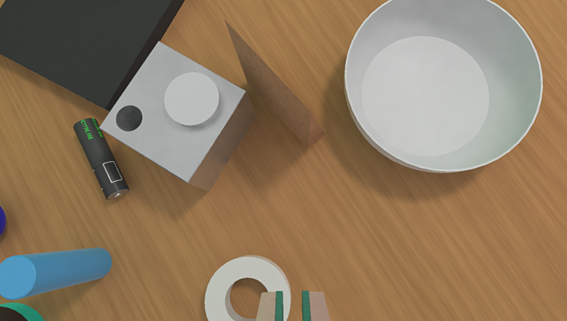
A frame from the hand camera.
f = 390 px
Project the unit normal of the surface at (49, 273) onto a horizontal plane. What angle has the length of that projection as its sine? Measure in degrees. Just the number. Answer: 90
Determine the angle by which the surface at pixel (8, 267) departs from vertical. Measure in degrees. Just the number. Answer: 90
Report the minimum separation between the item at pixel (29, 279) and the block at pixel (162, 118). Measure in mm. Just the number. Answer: 80
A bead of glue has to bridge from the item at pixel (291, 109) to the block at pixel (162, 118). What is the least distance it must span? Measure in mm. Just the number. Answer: 13
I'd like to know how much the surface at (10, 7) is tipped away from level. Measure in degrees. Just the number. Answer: 0
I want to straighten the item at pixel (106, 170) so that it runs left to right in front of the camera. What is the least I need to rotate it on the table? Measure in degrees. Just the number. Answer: 61
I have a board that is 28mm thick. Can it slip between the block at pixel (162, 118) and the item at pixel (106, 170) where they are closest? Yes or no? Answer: No.
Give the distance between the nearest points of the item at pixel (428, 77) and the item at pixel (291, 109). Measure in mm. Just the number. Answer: 23
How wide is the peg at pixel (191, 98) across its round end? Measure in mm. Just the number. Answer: 36
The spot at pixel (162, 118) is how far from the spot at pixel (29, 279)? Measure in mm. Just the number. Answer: 119
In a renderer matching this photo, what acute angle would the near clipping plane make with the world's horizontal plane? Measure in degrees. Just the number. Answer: 10
